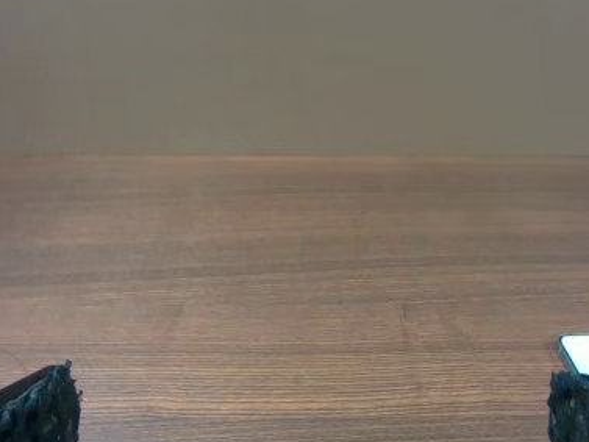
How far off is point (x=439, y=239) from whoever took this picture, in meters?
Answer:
Maybe 0.460 meters.
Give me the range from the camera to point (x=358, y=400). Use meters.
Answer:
0.306 meters, roughly.
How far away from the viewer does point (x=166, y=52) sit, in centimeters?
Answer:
Around 56.9 centimeters.
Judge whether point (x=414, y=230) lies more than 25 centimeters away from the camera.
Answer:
Yep
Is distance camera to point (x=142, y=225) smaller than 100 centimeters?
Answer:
Yep
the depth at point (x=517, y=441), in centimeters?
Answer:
The depth is 27.8 centimeters.
